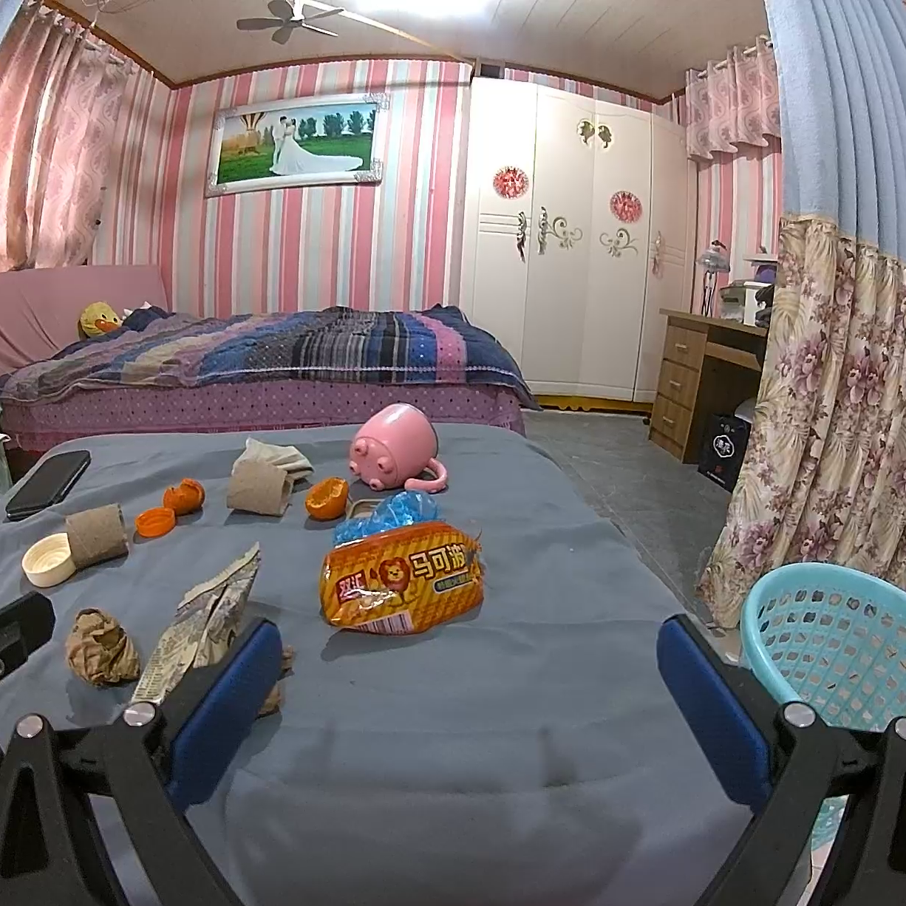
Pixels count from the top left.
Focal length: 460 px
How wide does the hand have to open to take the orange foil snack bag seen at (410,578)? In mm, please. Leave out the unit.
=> 65
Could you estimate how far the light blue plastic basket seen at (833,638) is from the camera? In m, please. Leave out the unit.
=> 0.332
